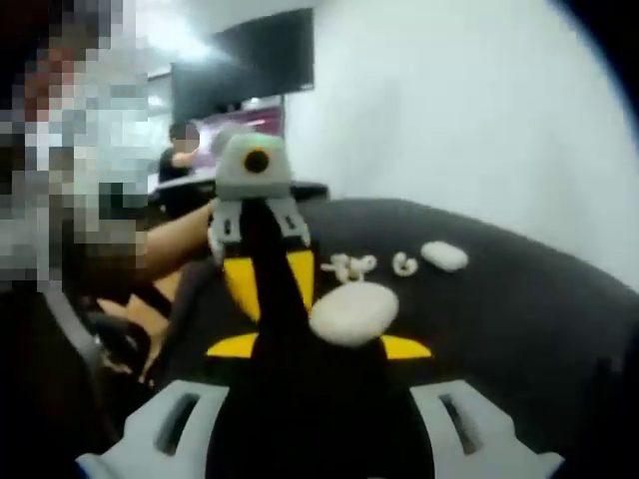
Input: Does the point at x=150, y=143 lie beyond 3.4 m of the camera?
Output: no
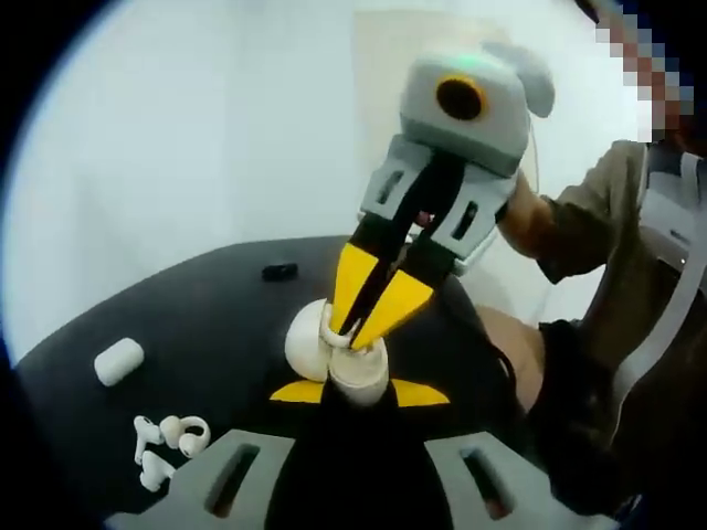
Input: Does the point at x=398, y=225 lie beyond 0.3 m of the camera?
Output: no
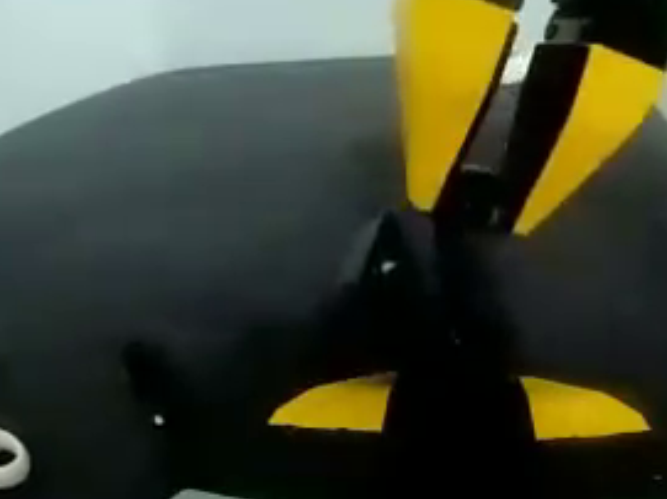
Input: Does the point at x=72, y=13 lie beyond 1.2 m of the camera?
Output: no
